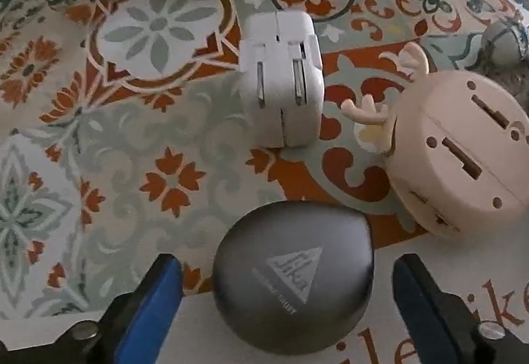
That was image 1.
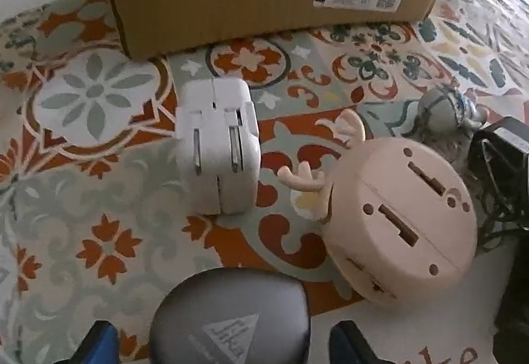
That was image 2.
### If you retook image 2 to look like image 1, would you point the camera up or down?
Down

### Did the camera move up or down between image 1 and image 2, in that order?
Up

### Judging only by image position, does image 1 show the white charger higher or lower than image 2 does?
Higher

